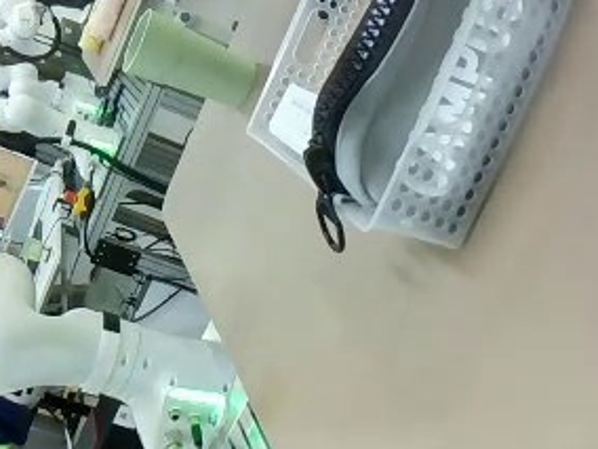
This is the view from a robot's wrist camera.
**Question:** Answer this for the image: the point at (546, 123) closer to the camera than the point at (310, 91)? True or false?
**Answer:** true

**Question:** Answer this for the image: the point at (327, 51) closer to the camera than the point at (449, 416)? True or false?
**Answer:** false

**Question:** Answer this for the image: the point at (228, 138) closer to the camera than the point at (371, 110)? True or false?
**Answer:** false

